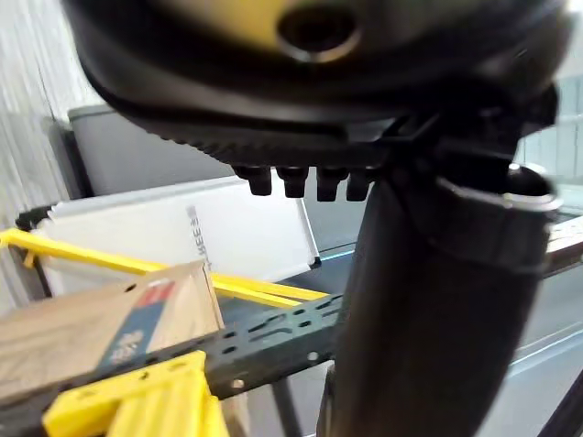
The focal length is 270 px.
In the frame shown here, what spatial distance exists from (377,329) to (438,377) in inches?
0.60

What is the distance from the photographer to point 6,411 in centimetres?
17.9

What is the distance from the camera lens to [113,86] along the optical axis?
4.5 centimetres

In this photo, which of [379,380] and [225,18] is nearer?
[225,18]

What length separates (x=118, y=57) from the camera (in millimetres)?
41

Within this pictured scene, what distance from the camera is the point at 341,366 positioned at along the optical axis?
0.08 m

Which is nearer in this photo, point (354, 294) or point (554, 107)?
point (554, 107)

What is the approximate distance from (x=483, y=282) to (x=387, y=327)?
0.02 m

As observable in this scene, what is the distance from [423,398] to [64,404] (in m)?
0.18

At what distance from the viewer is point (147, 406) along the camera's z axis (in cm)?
13.1

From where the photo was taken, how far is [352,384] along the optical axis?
0.235ft

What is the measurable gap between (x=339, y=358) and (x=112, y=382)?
14.7 centimetres

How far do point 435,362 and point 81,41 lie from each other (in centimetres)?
8.2

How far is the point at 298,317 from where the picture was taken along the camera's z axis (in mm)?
230

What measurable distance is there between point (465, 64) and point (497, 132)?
0.01 meters

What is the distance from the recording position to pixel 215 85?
0.04m

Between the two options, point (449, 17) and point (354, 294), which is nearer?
point (449, 17)

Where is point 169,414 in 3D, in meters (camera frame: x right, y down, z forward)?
(-0.055, 0.089, 0.121)

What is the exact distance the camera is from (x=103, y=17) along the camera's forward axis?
39mm

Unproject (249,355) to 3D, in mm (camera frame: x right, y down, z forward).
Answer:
(-30, 98, 192)

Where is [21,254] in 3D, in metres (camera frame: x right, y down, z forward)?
(-0.882, 0.118, 0.925)
